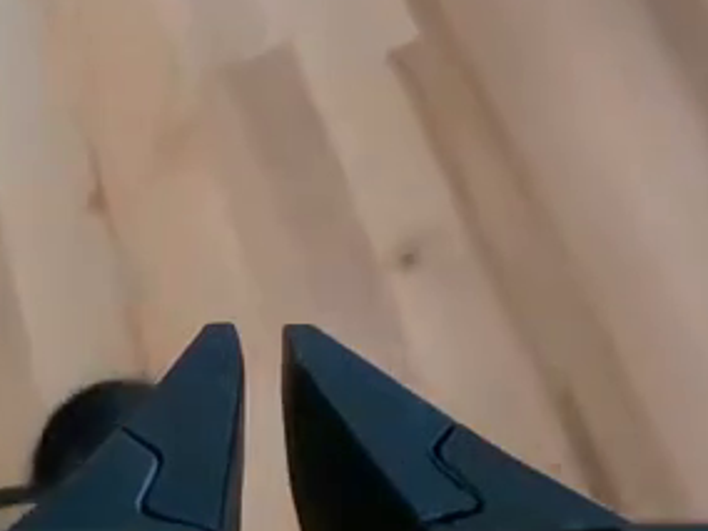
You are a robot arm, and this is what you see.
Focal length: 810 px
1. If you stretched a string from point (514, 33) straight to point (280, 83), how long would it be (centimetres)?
It's about 8.4 centimetres.
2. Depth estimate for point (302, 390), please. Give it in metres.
About 0.092 metres.
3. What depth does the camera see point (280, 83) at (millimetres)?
Roughly 302 millimetres from the viewpoint.
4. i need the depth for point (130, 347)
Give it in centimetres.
I'd say 29.2 centimetres.
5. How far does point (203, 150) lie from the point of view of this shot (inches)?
11.9 inches.
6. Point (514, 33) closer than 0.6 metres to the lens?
Yes.
